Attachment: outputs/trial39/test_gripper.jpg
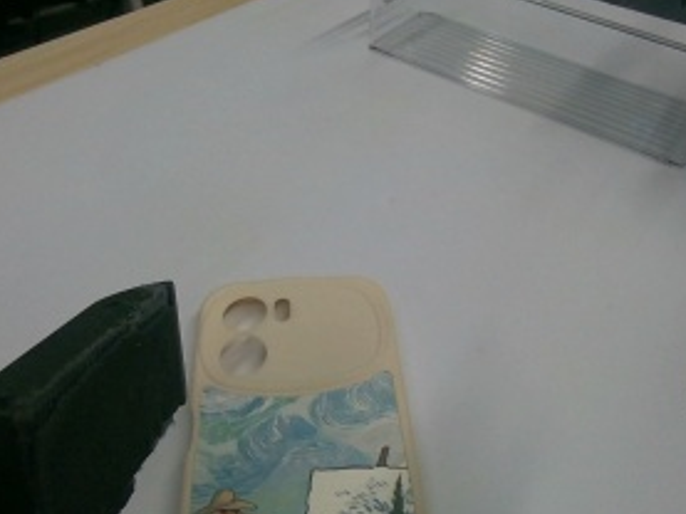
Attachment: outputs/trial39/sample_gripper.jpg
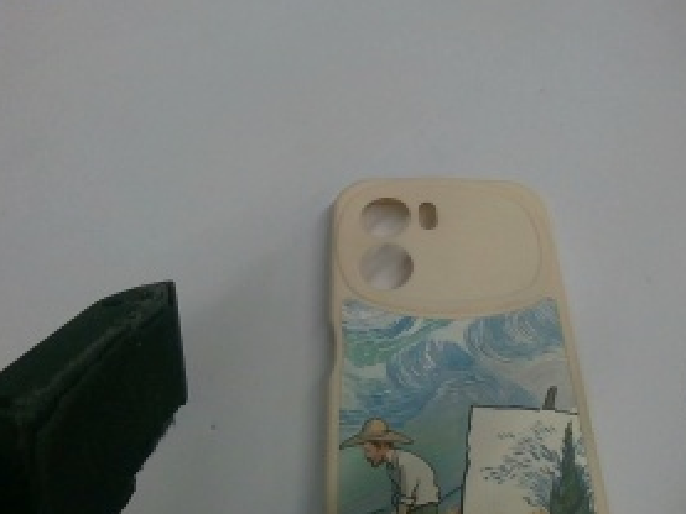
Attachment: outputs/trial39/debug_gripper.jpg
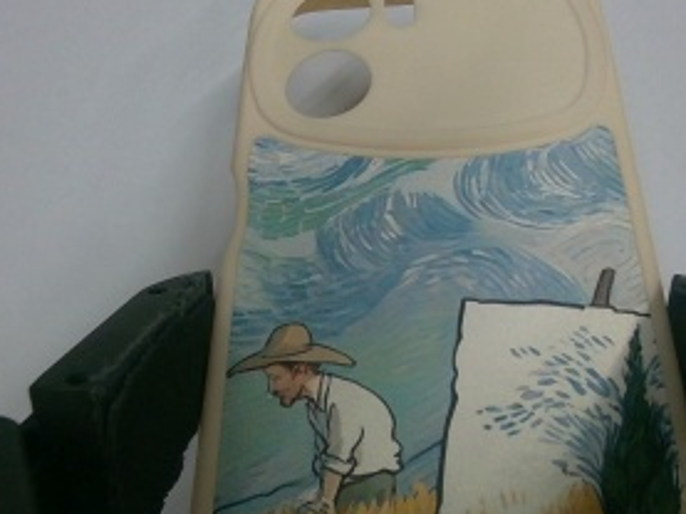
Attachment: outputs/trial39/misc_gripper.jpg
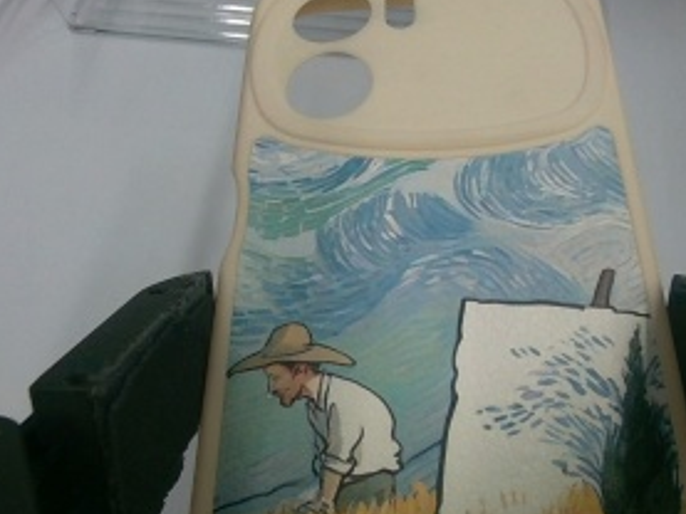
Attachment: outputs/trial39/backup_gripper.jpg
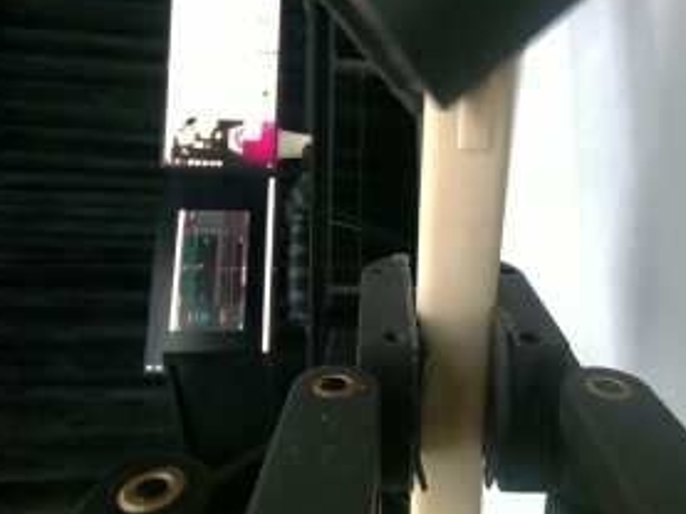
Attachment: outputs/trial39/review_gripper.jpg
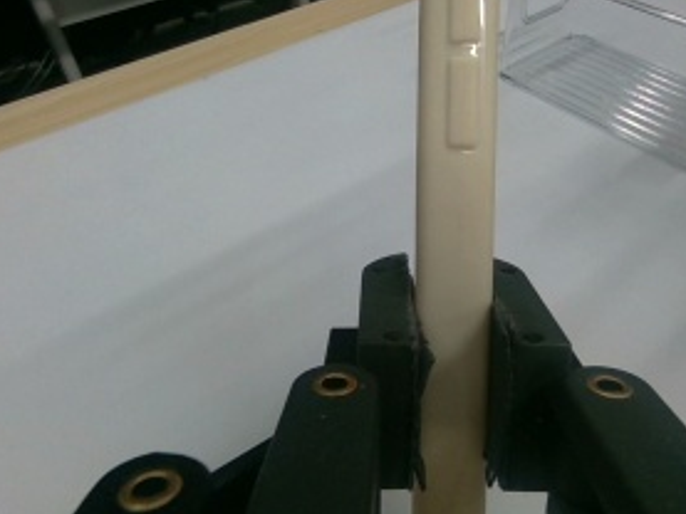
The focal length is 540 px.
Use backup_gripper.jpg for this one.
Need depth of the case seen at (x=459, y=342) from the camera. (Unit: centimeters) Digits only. 8.5
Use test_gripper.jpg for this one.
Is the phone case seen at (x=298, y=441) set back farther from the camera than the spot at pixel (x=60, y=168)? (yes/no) No
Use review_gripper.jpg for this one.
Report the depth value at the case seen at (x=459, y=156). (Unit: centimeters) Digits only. 8.3
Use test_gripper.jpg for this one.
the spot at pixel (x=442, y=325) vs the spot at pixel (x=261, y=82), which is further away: spot at pixel (x=261, y=82)
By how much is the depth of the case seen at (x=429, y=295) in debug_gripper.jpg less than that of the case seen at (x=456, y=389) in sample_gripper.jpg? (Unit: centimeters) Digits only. 8.2
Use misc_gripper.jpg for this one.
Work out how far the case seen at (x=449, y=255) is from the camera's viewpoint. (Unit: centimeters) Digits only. 8.3
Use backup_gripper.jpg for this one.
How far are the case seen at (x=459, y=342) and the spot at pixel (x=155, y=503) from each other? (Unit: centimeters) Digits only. 4.9
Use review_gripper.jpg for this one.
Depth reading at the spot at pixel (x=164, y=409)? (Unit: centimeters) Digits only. 20.7
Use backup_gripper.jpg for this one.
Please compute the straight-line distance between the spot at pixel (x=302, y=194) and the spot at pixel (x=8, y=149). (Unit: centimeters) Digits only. 129.5
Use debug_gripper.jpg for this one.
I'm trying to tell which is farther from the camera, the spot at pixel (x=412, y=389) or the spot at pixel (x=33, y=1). spot at pixel (x=33, y=1)
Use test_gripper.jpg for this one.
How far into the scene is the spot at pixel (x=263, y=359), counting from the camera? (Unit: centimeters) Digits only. 22.0
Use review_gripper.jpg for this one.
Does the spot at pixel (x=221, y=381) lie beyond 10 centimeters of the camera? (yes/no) Yes
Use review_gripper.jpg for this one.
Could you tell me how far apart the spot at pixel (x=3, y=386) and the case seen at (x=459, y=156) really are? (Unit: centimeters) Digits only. 21.4
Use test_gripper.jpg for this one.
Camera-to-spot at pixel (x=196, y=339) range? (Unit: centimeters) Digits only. 23.4
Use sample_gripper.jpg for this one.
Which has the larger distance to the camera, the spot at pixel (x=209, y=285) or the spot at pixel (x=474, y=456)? spot at pixel (x=209, y=285)
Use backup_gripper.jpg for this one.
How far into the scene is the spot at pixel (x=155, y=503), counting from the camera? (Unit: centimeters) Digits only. 5.8
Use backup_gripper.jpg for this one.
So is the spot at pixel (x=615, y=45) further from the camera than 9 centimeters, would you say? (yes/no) Yes
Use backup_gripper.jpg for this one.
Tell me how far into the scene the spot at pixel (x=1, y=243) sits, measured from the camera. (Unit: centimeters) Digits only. 193.6
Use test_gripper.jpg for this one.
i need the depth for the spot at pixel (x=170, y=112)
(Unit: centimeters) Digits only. 35.7
